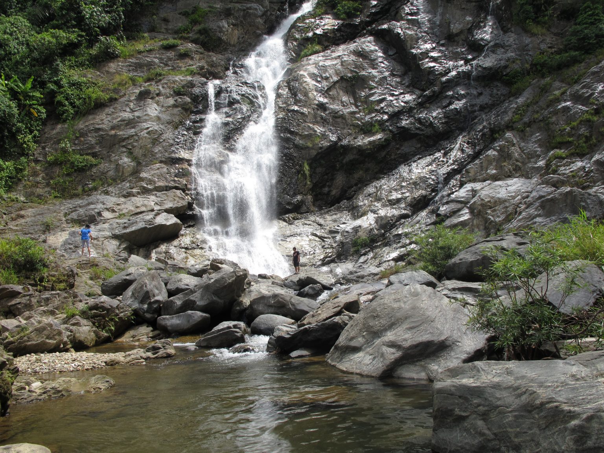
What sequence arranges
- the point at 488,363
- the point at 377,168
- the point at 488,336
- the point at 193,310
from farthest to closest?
1. the point at 377,168
2. the point at 193,310
3. the point at 488,336
4. the point at 488,363

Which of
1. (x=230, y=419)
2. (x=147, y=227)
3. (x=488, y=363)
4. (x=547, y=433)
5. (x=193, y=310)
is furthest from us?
(x=147, y=227)

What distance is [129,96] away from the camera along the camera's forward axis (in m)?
25.1

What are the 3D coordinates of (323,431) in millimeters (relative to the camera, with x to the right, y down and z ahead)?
(222, 2166, 4195)

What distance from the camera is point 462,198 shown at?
650 inches

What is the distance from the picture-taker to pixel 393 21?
2644 centimetres

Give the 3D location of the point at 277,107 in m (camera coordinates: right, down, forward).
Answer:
(-1.51, -7.30, 24.39)

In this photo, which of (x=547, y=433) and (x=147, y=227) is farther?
(x=147, y=227)

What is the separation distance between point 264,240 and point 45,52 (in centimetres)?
1922

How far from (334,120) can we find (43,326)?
1857cm

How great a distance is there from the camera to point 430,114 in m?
22.0

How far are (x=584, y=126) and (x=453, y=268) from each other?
10.3 m

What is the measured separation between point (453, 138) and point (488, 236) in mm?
8554

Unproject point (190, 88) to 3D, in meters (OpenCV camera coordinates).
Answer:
(-7.30, -8.99, 25.92)

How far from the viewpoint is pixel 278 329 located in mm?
8906

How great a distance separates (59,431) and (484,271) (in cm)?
555

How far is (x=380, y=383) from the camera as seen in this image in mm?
5664

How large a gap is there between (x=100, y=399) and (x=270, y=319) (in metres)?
5.28

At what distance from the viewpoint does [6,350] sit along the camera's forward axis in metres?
7.90

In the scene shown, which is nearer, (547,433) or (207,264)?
(547,433)

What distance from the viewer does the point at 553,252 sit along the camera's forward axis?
4.69 m

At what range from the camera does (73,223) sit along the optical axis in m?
18.3
